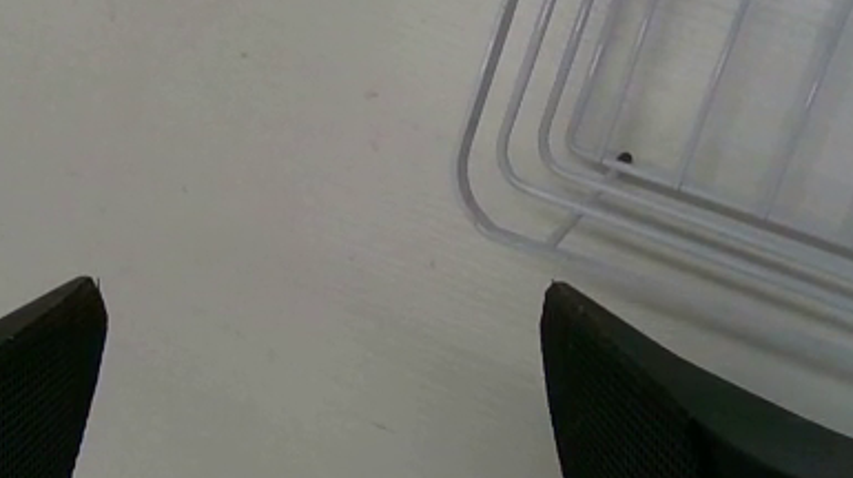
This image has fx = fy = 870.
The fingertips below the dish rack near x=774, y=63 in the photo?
Yes.

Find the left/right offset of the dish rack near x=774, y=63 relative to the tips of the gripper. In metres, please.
Around 0.156 metres to the right.

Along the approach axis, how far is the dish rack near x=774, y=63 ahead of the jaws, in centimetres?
Something like 15.8 centimetres.

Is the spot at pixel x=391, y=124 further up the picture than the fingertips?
Yes.

